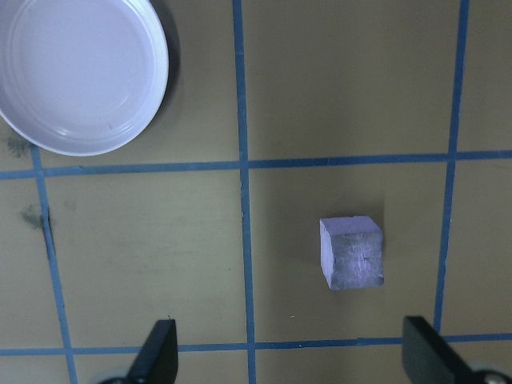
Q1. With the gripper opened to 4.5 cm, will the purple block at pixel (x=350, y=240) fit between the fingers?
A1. No

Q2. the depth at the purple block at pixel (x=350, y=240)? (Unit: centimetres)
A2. 39.0 cm

